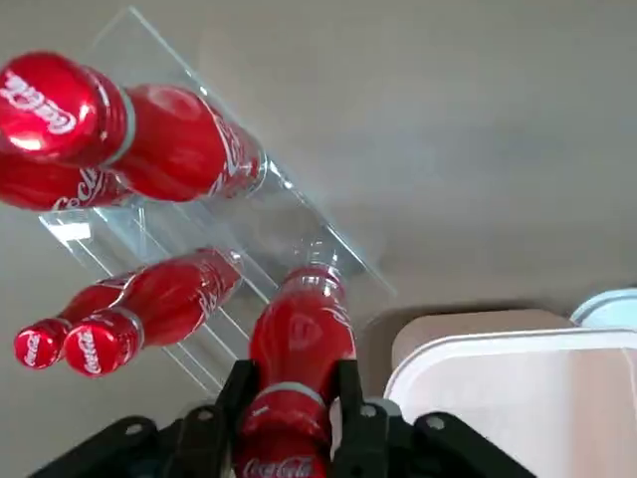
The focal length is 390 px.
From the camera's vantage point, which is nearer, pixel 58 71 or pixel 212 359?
pixel 58 71

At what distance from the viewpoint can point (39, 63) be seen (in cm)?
9.5

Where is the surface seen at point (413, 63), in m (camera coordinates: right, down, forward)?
(0.097, -0.183, 0.395)

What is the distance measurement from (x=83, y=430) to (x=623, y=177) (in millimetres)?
681

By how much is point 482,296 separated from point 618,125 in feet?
0.729

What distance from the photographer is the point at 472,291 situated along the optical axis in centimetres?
42.3

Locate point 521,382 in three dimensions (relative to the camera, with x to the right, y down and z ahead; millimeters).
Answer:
(227, 160, 431)

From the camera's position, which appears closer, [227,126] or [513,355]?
[227,126]

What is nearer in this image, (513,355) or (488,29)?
(488,29)

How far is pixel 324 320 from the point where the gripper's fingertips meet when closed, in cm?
2.7

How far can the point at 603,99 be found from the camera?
0.390 metres

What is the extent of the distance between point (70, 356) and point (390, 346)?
33.6cm

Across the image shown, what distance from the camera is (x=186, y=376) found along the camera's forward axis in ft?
1.491

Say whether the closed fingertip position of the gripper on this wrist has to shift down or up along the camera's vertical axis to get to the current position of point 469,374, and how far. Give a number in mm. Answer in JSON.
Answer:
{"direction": "down", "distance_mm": 97}

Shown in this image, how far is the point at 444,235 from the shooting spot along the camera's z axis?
41.7 centimetres

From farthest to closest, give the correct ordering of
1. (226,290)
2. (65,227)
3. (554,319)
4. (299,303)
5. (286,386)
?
(65,227) → (554,319) → (226,290) → (299,303) → (286,386)

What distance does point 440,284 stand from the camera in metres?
0.424

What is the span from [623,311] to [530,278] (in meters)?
0.104

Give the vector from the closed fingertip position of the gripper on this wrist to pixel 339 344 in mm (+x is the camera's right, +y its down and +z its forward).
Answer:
(17, -11, 5)

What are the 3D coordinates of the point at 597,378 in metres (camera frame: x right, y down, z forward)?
(0.276, 0.137, 0.380)

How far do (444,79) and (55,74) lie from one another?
1.243ft

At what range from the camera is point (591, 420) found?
39.5 centimetres

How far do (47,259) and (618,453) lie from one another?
62.9cm

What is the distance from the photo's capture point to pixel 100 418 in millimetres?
467

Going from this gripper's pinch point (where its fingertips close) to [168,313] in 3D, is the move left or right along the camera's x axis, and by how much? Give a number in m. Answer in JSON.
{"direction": "left", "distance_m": 0.074}

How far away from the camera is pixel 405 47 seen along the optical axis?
394 mm

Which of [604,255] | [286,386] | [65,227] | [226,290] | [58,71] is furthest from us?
[65,227]
